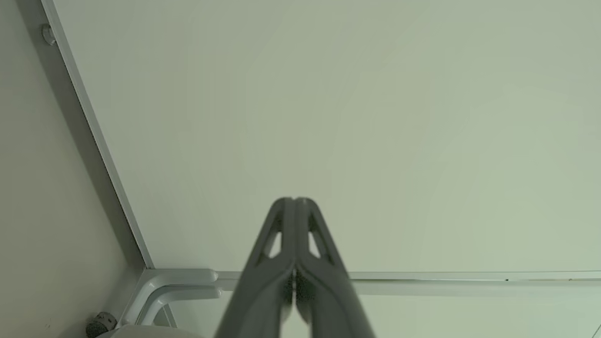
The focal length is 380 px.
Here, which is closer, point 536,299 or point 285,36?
point 285,36

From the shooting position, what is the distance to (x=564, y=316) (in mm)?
914

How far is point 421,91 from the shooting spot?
64.6 centimetres

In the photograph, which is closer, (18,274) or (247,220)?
(18,274)

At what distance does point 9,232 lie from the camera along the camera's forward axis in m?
0.58

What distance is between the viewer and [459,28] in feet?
1.92

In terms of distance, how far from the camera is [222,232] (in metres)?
0.85

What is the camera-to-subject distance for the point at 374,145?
70.9cm

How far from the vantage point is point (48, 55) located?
0.68m

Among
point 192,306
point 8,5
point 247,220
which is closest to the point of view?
point 8,5

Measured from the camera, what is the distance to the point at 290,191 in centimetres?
76.9

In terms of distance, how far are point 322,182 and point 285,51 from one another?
0.876ft

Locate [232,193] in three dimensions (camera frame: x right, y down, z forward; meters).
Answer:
(-0.144, 0.052, 0.784)

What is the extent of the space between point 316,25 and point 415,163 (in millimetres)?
315

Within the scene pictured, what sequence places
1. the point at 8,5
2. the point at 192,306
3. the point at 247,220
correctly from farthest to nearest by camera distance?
the point at 192,306 > the point at 247,220 > the point at 8,5

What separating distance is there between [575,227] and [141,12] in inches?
36.21

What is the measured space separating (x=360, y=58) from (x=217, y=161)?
0.33m

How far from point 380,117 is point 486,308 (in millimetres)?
587

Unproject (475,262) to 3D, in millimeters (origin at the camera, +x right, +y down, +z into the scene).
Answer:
(396, 213, 854)

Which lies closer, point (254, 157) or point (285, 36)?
point (285, 36)

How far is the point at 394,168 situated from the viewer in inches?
28.82

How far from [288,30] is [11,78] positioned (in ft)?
1.52

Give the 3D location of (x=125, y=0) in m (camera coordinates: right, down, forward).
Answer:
(-0.274, -0.266, 0.585)
